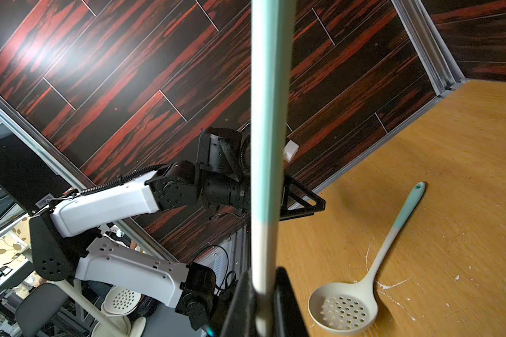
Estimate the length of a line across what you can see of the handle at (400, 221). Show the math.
Physical size: about 21.2 cm
Edges: (367, 283), (423, 182)
Size in the image = sqrt((423 - 367)^2 + (283 - 182)^2) = 115 px
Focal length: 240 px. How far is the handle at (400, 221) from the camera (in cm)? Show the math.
Distance = focal length * physical size / size in the image = 240 * 21.2 / 115 = 44.2 cm
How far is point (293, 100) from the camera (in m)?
0.700
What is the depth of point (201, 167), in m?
0.400
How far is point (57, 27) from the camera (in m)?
0.635
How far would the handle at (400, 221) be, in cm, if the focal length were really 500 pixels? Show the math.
Distance = focal length * physical size / size in the image = 500 * 21.2 / 115 = 92.2 cm
